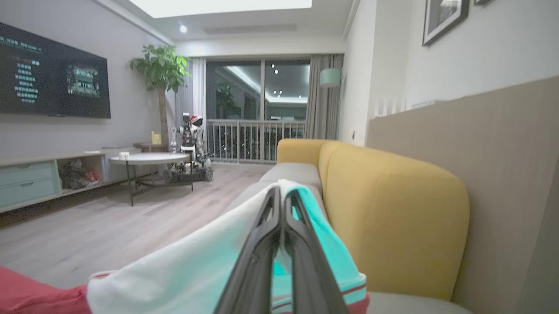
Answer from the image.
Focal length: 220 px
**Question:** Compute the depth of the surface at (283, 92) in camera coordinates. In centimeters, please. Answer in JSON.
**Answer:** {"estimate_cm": 402.9}

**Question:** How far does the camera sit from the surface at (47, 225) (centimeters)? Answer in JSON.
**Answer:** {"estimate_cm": 165.3}

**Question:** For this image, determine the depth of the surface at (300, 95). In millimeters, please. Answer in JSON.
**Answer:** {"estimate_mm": 3977}

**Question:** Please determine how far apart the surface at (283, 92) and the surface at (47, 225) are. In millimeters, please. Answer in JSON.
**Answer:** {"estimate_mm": 3529}

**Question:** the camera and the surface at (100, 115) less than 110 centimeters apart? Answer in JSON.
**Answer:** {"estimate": false}

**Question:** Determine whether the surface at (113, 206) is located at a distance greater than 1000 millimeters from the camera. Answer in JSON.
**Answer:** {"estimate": true}

